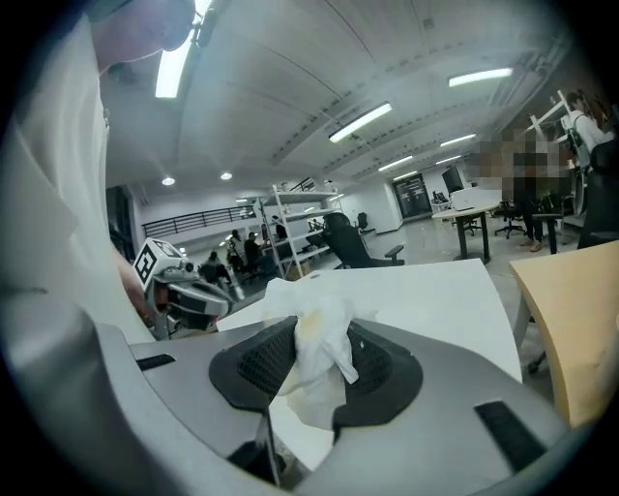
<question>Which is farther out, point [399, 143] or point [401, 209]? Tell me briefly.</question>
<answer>Looks like point [401, 209].</answer>
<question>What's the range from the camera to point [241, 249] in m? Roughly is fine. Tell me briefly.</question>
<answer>Depth: 3.7 m.</answer>
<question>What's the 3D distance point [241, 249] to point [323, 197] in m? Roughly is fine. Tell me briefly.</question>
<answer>Approximately 2.6 m.</answer>
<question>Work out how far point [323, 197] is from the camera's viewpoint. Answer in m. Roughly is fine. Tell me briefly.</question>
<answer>It's roughly 3.6 m from the lens.</answer>
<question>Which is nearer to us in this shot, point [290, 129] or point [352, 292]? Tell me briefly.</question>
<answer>Point [352, 292] is nearer.</answer>
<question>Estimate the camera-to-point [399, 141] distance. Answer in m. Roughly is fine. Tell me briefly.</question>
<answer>It's about 3.4 m away.</answer>
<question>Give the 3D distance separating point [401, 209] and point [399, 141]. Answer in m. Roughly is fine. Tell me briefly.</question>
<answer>I get 2.9 m.</answer>
